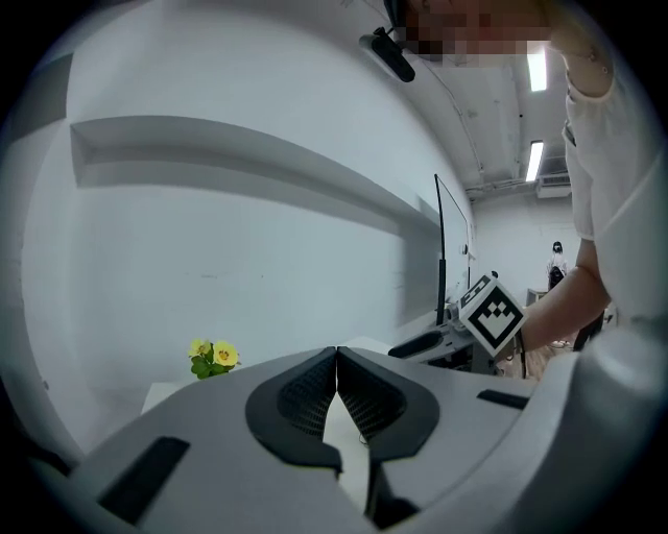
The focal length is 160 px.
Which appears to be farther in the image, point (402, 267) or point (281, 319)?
point (402, 267)

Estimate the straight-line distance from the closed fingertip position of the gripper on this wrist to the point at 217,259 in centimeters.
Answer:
53.4

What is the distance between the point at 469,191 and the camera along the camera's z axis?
3.42 m

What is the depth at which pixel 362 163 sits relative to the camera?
675 millimetres

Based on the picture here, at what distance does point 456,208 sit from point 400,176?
910 millimetres

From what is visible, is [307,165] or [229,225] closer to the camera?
[229,225]

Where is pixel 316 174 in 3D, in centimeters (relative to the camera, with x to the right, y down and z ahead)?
(-8.0, -42.5, 66.1)

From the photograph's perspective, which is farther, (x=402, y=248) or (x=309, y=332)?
(x=402, y=248)

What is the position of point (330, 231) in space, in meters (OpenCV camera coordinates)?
(-0.019, -0.175, 0.752)

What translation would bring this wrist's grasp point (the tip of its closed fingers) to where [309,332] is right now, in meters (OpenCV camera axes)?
(-0.117, 0.237, 0.552)

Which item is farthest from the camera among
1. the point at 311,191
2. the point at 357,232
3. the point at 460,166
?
the point at 460,166

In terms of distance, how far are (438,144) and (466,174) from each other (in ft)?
5.34

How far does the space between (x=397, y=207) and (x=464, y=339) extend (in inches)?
40.37

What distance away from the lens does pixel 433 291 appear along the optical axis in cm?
163.4

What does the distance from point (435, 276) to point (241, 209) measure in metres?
1.97

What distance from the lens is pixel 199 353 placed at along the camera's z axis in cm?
24.2

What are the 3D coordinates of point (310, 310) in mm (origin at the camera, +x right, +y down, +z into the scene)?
(-103, 191, 669)

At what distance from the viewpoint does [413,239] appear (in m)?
1.32

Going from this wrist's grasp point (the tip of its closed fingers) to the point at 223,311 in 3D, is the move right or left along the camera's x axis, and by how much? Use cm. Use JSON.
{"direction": "left", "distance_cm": 38.2}

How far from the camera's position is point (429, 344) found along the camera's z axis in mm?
224

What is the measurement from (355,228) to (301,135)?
1.741ft

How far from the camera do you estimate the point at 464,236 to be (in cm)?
154.0

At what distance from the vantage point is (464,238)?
1.52 metres

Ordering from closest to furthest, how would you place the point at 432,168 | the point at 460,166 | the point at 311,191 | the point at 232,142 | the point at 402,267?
1. the point at 232,142
2. the point at 311,191
3. the point at 402,267
4. the point at 432,168
5. the point at 460,166

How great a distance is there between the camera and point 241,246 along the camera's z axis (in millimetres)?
507

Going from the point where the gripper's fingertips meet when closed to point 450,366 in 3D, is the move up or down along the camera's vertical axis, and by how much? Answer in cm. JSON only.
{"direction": "down", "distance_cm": 7.3}

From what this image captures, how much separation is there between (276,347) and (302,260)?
0.38m
